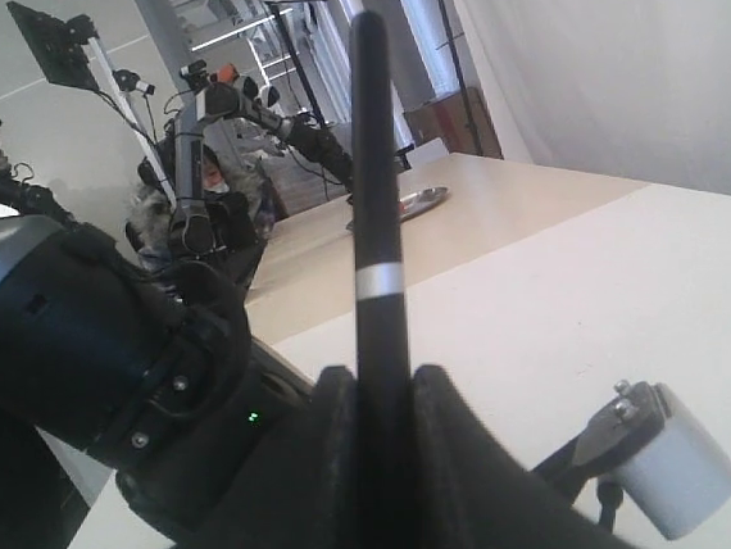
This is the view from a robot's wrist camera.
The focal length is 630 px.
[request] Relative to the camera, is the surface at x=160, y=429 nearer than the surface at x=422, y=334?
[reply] Yes.
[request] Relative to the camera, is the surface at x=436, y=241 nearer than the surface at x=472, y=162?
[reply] Yes.
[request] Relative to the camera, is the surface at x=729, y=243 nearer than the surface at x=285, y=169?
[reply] Yes.
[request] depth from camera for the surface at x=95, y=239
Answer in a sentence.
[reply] The distance between the lens and the surface at x=95, y=239 is 0.213 m.
